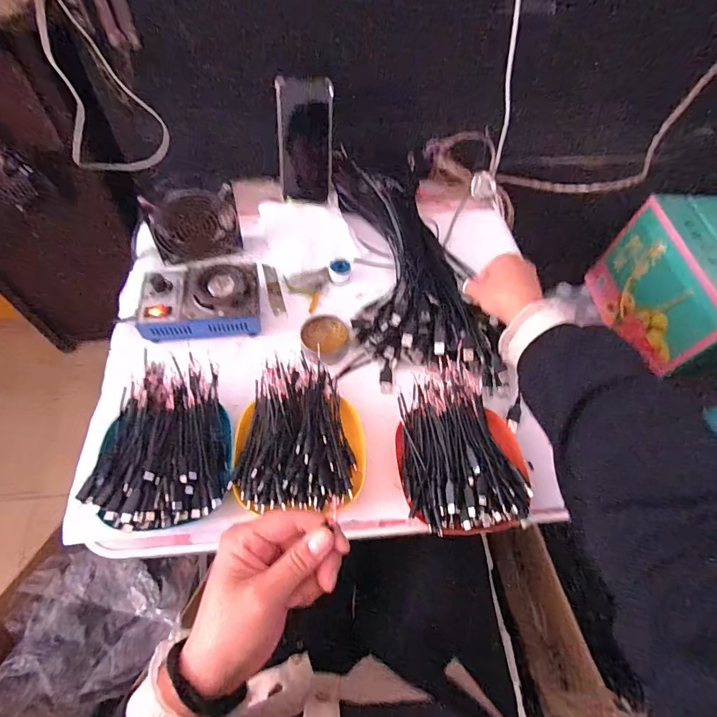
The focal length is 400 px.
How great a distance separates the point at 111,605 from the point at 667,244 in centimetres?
114.7

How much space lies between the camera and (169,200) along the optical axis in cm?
51.6

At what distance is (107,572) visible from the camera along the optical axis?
59.0cm

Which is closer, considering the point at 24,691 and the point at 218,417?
the point at 218,417

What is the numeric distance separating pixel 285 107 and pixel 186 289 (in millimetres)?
306

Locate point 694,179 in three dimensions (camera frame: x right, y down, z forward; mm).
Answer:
(642, -341, 823)

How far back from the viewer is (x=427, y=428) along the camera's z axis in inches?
17.42

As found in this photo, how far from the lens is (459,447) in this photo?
0.42m

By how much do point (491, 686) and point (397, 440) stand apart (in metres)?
0.28

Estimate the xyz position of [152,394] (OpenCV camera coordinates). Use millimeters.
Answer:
(-225, 40, 427)

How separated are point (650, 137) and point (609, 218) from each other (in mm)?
236

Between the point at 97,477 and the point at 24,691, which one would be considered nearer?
the point at 97,477

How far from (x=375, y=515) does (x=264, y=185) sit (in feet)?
1.79

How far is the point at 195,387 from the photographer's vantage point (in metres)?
0.44

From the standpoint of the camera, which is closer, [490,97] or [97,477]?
[97,477]

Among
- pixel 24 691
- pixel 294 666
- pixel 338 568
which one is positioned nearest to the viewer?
pixel 338 568

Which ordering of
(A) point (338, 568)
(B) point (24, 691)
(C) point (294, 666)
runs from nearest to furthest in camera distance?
(A) point (338, 568)
(C) point (294, 666)
(B) point (24, 691)

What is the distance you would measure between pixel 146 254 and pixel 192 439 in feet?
1.14

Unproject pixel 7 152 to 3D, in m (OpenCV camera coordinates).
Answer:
(-0.539, -0.315, 0.602)

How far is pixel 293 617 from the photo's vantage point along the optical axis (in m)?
0.42

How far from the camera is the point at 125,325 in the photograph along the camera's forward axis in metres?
0.53

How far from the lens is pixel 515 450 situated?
44.4 centimetres

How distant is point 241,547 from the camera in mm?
262
